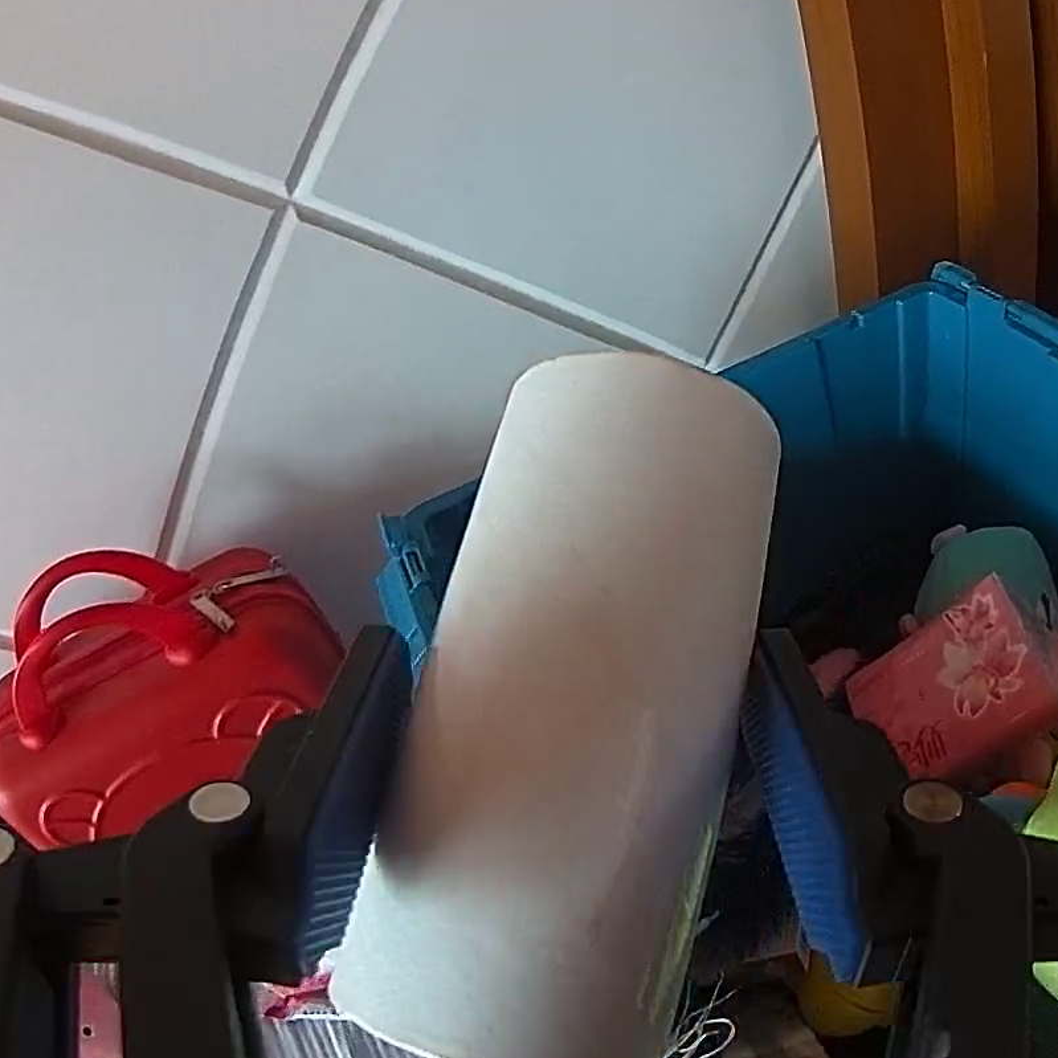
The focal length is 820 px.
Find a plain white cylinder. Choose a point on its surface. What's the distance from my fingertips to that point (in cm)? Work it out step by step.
Where the fingertips would meet: at (566, 649), depth ≈ 13.1 cm
Plain white cylinder: at (521, 924), depth ≈ 7.8 cm
Forward = object depth − fingertip depth = 7.8 − 13.1 = -5.3 cm
Right of the fingertips ≈ -0.5 cm
Down from the fingertips ≈ 1.9 cm
Total distance = √(forward² + right² + down²) = √((-5.3)² + (-0.5)² + 1.9²) = 5.7 cm
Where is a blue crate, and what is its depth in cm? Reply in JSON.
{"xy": [940, 405], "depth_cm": 53.1}
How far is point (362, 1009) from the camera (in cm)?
7.7
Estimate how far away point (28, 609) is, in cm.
48.0
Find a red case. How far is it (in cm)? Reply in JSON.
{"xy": [102, 728], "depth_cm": 45.1}
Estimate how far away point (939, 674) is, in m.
0.390
